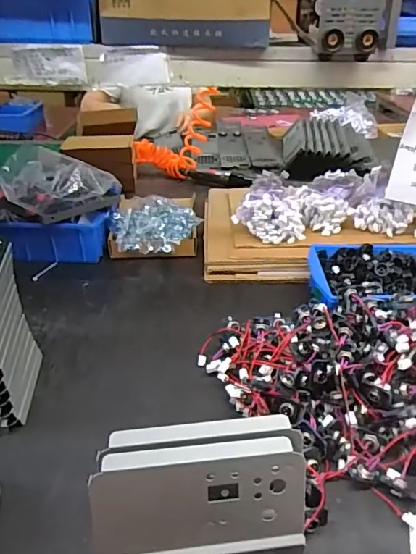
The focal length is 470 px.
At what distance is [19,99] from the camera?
6.938 ft

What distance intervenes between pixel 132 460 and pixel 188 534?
73 mm

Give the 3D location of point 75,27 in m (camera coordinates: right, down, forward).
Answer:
(-0.200, -0.379, 0.737)

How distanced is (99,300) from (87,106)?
114.4 cm

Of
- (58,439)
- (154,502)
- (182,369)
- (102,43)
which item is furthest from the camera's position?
(102,43)

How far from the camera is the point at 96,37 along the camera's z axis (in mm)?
754

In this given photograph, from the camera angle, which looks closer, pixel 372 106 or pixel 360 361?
pixel 360 361

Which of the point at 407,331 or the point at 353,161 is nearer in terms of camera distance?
the point at 407,331

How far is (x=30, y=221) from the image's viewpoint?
924 millimetres

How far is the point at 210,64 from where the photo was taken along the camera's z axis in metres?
0.760

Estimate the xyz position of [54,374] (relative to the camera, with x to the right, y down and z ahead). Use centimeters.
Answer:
(-21.2, 13.6, 66.7)

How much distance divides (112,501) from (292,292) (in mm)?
598

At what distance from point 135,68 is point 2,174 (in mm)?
300

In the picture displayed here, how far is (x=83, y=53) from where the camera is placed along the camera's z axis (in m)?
0.743

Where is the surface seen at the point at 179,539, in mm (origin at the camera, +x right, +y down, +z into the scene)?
(-21, 195, 350)

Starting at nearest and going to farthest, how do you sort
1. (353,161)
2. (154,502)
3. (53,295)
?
(154,502) < (53,295) < (353,161)

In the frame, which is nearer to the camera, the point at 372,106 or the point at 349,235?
the point at 349,235

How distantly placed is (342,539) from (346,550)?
1.1 centimetres

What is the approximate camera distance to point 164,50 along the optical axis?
74.7cm

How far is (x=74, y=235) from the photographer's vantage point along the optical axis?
905 millimetres

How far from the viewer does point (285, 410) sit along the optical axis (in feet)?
1.730

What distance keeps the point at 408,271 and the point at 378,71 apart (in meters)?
0.332

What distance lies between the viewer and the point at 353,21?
68.4 centimetres
